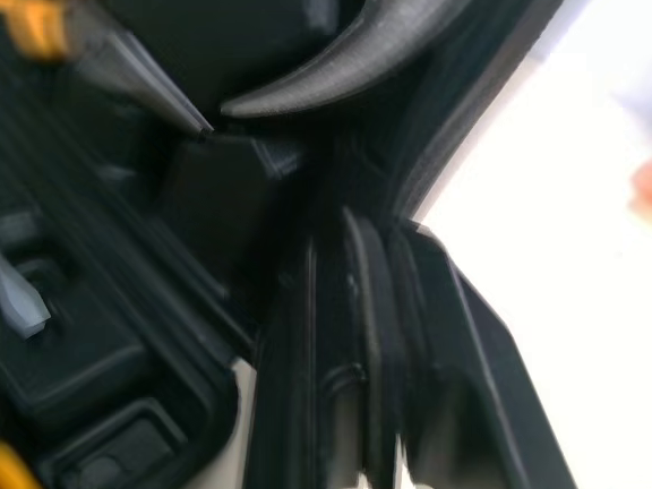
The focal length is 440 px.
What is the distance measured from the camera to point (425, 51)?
7.1 cm

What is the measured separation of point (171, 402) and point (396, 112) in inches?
3.37

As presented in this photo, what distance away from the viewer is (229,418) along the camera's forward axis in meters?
0.11

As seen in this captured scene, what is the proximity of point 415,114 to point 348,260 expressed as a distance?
0.090 ft

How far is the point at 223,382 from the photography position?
0.11m

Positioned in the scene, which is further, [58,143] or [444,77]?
[58,143]

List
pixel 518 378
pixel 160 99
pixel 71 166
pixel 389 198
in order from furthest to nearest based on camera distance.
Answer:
pixel 71 166 → pixel 160 99 → pixel 389 198 → pixel 518 378

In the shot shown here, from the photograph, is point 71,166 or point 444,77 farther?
point 71,166

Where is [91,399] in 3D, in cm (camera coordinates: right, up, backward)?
(-5.5, -3.6, -10.4)

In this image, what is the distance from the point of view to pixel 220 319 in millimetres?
111

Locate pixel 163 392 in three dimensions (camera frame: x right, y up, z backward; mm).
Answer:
(-40, -36, -109)

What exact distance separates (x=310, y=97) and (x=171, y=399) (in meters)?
0.08

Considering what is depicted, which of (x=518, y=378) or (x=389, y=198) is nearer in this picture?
(x=518, y=378)

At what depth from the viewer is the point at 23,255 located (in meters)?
0.12

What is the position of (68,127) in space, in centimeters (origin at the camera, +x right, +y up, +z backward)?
(-7.3, 3.3, -12.5)

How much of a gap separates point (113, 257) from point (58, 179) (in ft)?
0.10

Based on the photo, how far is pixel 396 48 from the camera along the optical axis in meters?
0.07

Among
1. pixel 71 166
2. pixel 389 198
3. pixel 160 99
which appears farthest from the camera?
pixel 71 166

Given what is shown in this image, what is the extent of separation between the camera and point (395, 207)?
0.257ft

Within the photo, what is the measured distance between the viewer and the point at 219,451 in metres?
0.11

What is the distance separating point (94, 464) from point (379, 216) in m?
0.09

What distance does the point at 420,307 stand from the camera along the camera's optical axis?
2.49 inches
